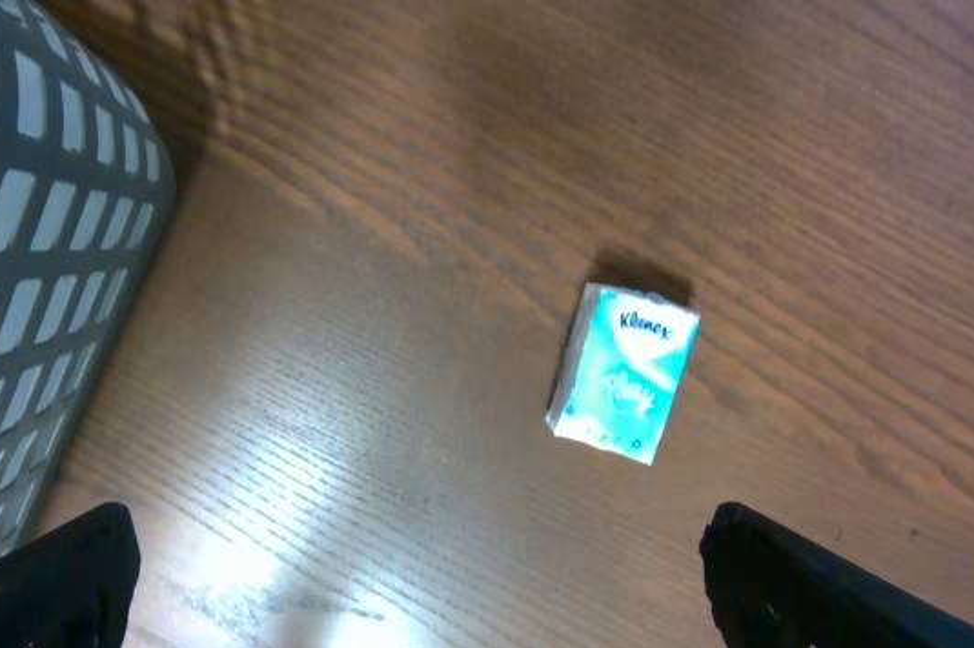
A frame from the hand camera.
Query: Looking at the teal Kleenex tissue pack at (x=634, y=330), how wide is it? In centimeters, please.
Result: 5.2 centimetres.
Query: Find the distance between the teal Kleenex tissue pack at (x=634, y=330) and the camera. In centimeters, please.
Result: 27.2 centimetres.
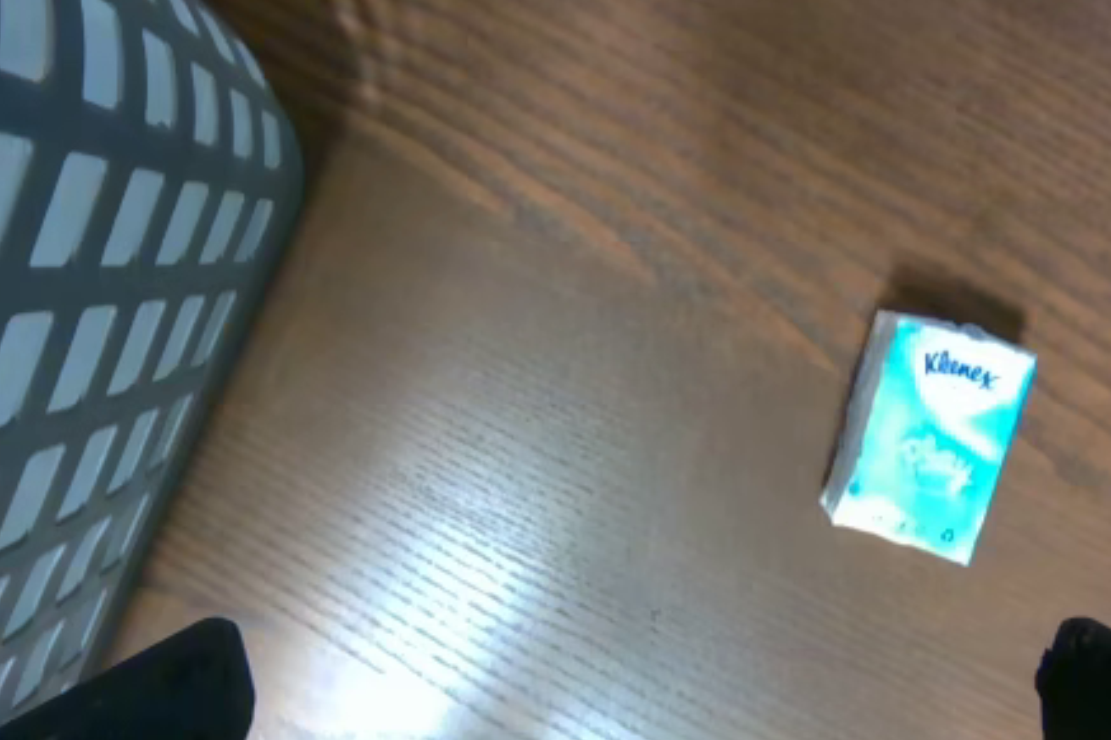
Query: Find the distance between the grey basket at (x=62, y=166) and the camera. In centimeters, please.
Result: 15.4 centimetres.
